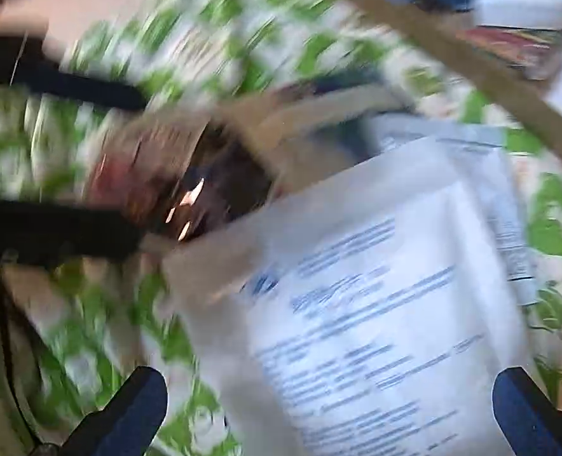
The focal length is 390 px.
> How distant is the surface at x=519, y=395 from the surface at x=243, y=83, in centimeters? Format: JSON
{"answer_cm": 20.8}
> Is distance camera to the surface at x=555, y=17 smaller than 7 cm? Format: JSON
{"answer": false}
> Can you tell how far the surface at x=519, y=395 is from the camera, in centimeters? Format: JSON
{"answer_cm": 7.8}
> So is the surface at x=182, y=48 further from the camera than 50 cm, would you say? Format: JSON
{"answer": false}
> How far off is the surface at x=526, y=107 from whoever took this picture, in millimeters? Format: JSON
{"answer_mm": 168}
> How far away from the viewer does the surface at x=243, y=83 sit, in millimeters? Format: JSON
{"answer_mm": 220}
